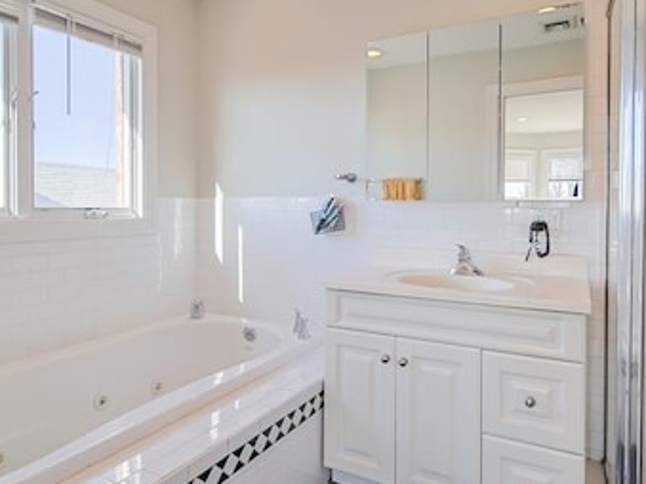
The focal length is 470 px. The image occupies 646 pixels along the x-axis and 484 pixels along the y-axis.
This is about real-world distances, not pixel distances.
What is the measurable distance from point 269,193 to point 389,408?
137 centimetres

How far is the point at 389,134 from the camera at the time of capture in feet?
7.36

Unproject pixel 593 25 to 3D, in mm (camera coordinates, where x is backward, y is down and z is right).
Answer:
(-1812, -892, 1114)

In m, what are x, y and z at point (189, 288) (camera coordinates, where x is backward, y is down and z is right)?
(-2.93, 0.27, -0.81)

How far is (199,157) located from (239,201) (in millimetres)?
421

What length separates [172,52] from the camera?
107 inches

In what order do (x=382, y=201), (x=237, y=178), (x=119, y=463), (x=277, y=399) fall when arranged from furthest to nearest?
(x=237, y=178), (x=382, y=201), (x=277, y=399), (x=119, y=463)

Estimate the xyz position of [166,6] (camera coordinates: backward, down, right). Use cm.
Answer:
(-265, -136, -89)

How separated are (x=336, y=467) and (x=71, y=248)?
157 cm

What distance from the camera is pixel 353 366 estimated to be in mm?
1868

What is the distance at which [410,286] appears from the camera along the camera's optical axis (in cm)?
174

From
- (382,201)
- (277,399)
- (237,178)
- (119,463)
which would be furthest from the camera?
(237,178)

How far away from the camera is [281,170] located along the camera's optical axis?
2607 millimetres

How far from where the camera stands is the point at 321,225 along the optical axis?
2.42m

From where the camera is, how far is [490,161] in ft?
6.58

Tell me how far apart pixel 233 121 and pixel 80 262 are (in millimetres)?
1119

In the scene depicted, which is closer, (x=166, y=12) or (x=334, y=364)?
(x=334, y=364)

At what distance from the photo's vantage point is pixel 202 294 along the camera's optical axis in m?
2.95

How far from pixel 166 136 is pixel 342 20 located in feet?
3.93

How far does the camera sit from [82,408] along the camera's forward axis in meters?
2.17

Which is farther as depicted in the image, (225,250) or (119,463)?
(225,250)

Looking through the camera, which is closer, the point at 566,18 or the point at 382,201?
the point at 566,18

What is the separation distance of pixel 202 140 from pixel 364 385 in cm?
182
